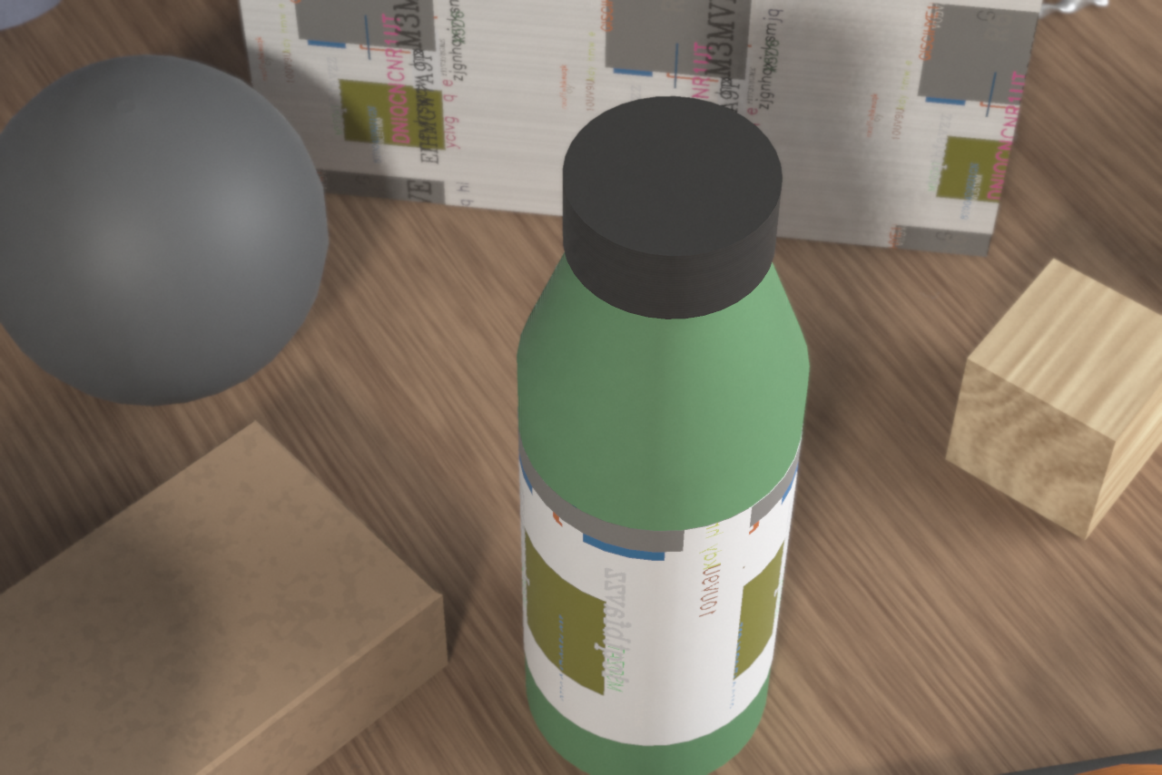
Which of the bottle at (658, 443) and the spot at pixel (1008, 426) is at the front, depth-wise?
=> the bottle at (658, 443)
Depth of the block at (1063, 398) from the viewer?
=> about 417 mm
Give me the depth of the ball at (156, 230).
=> about 406 mm
